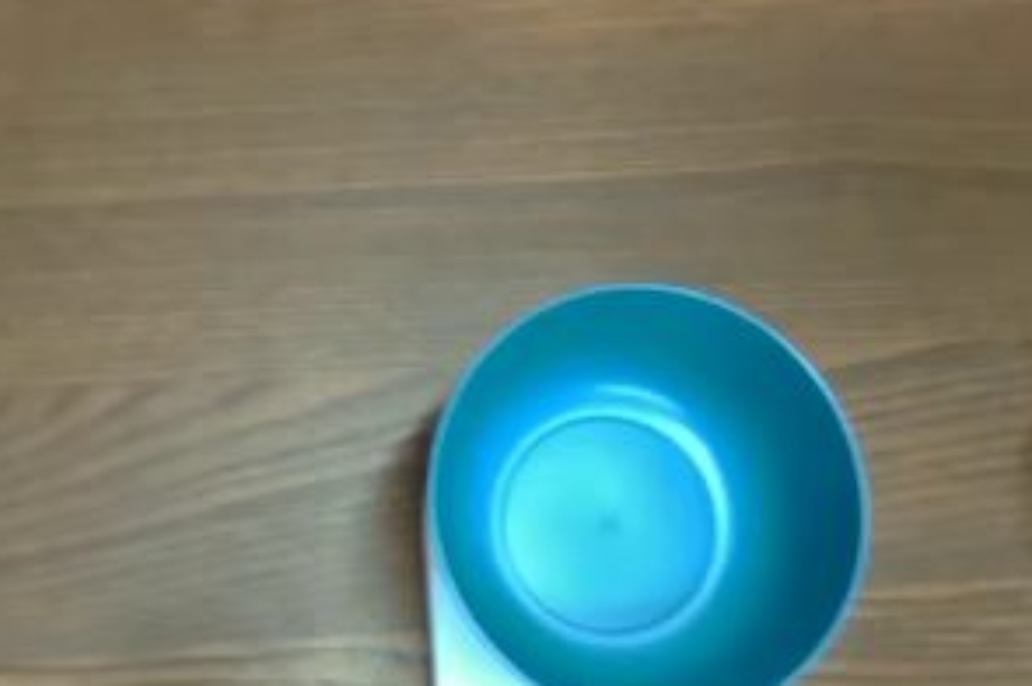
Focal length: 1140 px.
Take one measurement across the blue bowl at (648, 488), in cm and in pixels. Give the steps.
True size ≈ 16.7 cm
Edges: (492, 347), (809, 664)
Apparent size = sqrt((809 - 492)^2 + (664 - 347)^2) = 448 px
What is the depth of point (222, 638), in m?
0.49
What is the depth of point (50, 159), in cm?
52.9
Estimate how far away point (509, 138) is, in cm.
55.9
